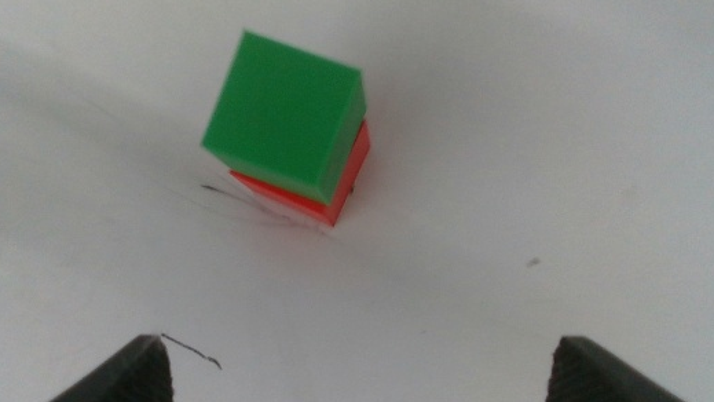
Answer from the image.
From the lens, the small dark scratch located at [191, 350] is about 34.4 centimetres away.
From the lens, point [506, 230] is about 34.6 centimetres away.
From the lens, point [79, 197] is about 36.6 centimetres away.
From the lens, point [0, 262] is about 36.3 centimetres away.
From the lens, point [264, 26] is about 37.3 centimetres away.
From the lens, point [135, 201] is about 36.3 centimetres away.
